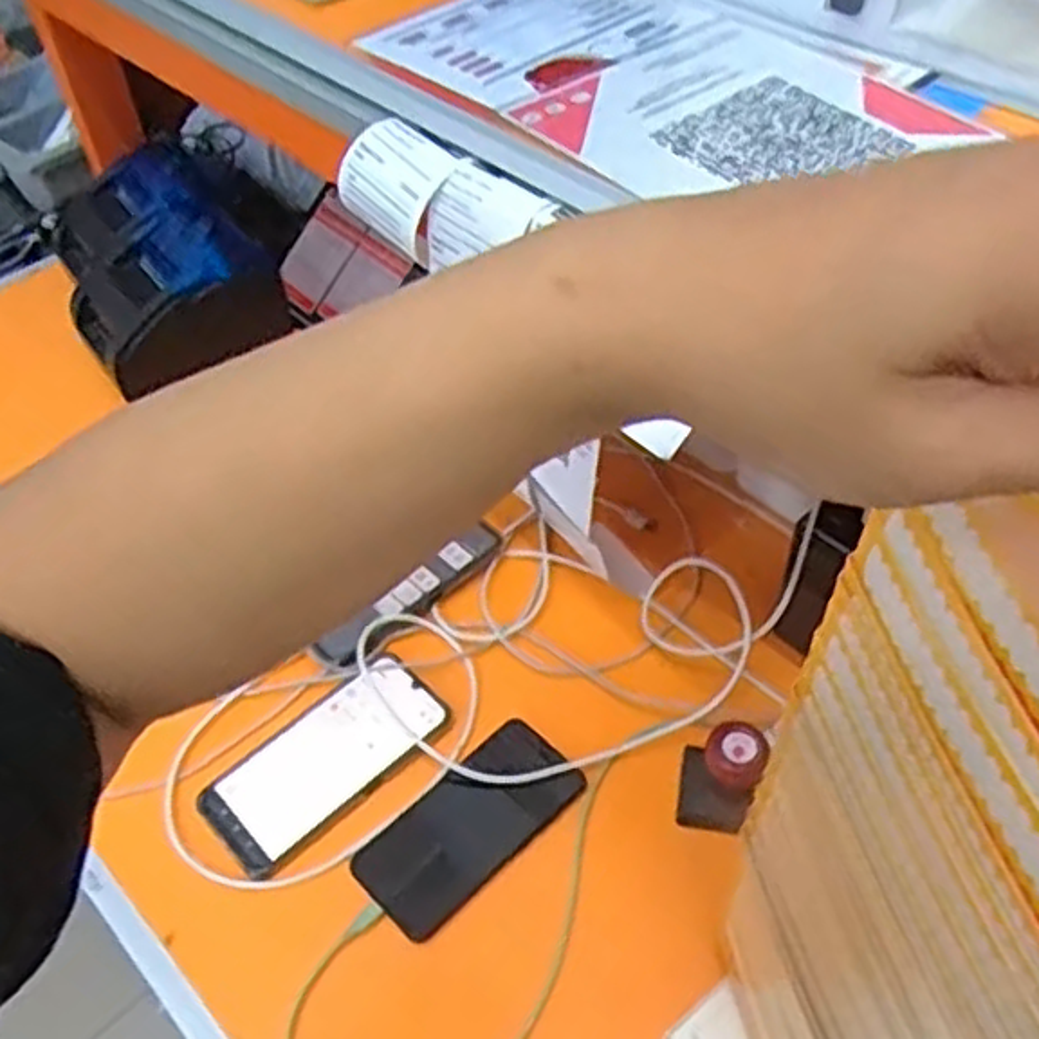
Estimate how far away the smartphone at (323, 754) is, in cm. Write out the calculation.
Edges: (223, 842), (421, 683)
Physical span parallel to the image plane ≈ 17.8 cm
Span in pixels = √((421 − 223)² + (842 − 683)²) = 254 px
Focal length ≈ 1030 px
Distance = focal length × physical span / span in pixels = 1030 × 17.8 / 254 = 72.2 cm
